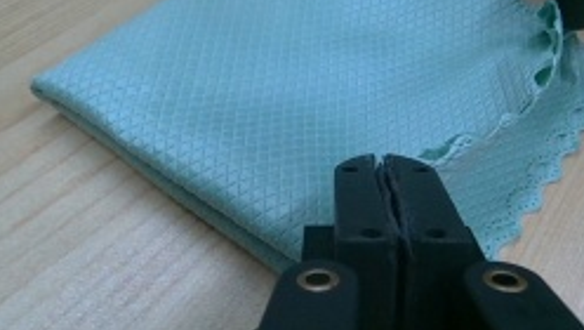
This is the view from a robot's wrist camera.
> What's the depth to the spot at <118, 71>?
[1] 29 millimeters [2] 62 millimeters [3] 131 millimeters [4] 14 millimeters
[3]
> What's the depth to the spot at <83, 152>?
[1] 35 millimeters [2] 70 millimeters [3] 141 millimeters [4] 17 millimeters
[3]
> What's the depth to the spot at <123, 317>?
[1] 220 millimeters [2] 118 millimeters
[2]
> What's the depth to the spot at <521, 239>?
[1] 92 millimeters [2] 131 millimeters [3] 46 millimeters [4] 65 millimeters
[2]
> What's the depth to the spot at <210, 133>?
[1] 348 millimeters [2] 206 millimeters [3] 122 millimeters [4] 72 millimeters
[3]
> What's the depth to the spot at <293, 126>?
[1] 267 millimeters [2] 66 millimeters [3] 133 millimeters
[3]
